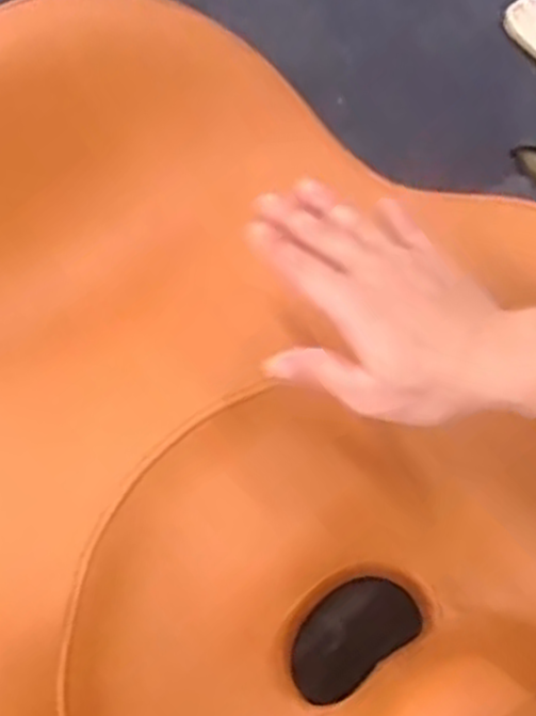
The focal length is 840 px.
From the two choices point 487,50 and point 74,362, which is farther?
point 487,50

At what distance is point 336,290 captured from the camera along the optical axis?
49.2 centimetres

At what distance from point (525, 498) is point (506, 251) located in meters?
0.163

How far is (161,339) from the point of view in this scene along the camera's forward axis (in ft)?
1.905

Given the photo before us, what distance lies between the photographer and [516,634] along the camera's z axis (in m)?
0.523

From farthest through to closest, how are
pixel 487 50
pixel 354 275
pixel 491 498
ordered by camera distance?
pixel 487 50 > pixel 491 498 > pixel 354 275

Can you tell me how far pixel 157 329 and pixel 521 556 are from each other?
0.952 feet

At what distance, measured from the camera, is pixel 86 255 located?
1.896ft

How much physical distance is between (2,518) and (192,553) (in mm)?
119

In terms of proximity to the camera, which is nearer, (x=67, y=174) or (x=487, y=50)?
(x=67, y=174)

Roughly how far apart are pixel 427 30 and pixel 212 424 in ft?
1.643

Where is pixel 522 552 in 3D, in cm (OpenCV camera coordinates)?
(17.3, 13.2, 54.7)

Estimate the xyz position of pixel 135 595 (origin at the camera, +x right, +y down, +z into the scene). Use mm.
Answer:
(-84, 152, 523)

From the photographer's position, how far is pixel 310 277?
501 mm

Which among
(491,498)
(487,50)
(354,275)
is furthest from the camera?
(487,50)

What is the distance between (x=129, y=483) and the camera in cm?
54.4

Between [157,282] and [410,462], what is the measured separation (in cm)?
20.9

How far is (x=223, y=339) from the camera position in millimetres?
582

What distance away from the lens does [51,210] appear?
57.3cm

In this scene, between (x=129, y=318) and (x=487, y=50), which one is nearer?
(x=129, y=318)

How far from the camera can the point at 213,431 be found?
0.558m

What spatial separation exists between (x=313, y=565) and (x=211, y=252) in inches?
8.71

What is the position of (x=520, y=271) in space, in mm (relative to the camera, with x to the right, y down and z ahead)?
(157, -51, 527)
